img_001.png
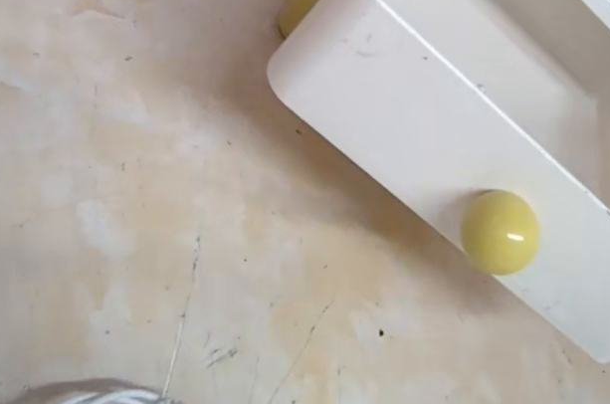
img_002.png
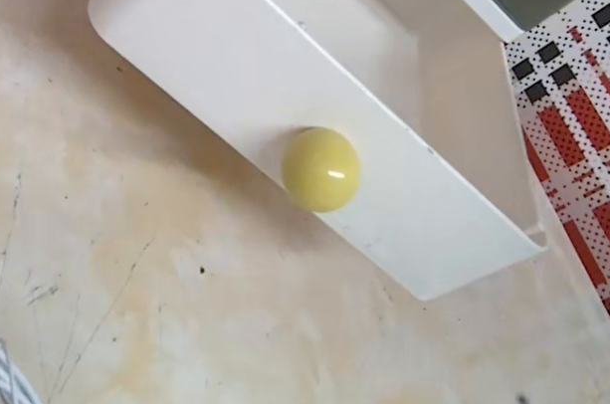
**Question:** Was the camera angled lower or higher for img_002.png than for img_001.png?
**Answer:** Lower.

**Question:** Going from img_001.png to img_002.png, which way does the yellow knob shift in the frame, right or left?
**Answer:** Left.

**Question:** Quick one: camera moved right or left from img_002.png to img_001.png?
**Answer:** Left.

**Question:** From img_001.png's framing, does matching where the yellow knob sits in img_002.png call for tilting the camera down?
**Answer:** Yes.

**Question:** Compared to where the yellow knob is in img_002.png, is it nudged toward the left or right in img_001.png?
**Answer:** Right.

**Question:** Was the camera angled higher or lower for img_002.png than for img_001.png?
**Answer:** Lower.

